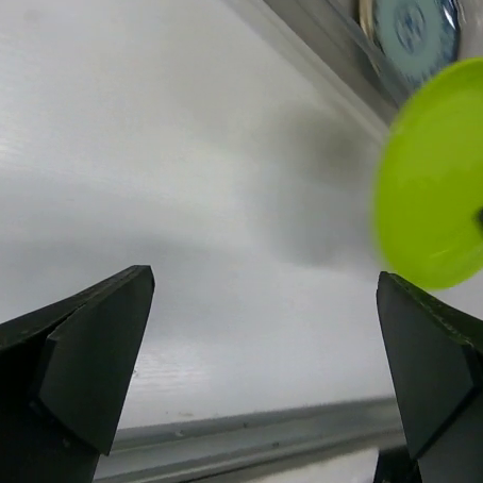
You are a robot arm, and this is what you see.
Please estimate how far the lime green plate near (462, 153) lies ahead of the gripper tips along its pointing axis.
Answer: 13.2 cm.
Tell me if the lime green plate near (462, 153) is further right than the fingers. (yes/no)
Answer: Yes.
left shift needed to align gripper with the blue patterned plate near (407, 9)? (yes/no)
Answer: No.
How much distance separates the camera from the blue patterned plate near (407, 9)?
Answer: 42.9 cm.
